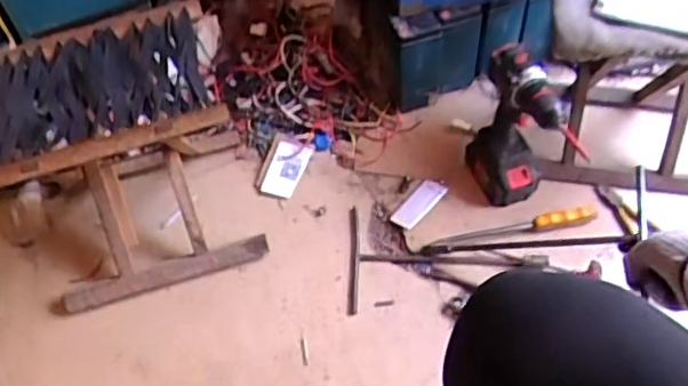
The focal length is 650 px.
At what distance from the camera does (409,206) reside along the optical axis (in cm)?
105.6

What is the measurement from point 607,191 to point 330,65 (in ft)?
1.74

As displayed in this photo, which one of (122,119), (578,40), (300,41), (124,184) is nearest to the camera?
(122,119)

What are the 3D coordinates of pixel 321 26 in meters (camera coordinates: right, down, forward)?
(-0.043, -0.324, 1.272)

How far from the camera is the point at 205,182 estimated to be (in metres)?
1.12

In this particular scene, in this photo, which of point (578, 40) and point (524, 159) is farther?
point (524, 159)

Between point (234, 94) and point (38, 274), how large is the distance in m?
0.46

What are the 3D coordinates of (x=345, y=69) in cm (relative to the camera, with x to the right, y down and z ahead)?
(0.3, -23.2, 122.3)

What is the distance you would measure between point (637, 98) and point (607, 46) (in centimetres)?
36.1

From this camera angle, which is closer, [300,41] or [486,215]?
[486,215]

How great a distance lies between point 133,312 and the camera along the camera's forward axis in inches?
37.75

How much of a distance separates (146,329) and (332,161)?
0.41 meters

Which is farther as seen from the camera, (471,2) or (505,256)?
(471,2)

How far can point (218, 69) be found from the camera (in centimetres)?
125.1

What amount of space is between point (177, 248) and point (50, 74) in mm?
342

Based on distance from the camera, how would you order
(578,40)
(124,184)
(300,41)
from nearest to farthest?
(578,40) → (124,184) → (300,41)

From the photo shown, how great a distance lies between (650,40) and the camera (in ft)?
2.83

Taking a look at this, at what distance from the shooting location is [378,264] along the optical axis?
39.26 inches

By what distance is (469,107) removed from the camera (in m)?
1.22

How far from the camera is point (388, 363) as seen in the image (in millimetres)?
896

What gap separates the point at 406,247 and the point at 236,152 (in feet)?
1.18

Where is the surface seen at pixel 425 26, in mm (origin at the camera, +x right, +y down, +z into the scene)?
(141, -286, 1124)

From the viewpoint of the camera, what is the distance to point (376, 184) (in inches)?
43.67
